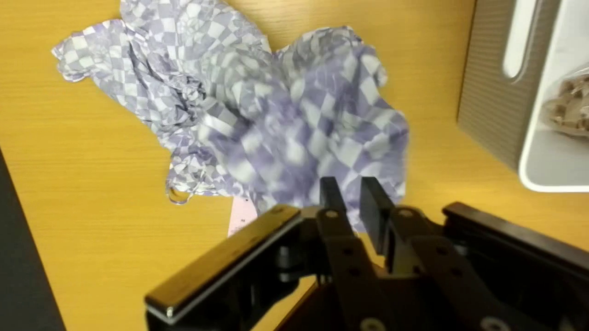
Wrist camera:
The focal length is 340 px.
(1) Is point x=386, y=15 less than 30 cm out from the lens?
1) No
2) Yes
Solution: 1
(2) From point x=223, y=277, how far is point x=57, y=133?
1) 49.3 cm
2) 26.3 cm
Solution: 1
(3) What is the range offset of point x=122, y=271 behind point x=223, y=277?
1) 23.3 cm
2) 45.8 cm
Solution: 2
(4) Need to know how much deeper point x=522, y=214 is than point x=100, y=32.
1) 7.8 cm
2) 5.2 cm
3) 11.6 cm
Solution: 1
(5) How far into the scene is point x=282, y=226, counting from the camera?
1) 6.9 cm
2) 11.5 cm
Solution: 2
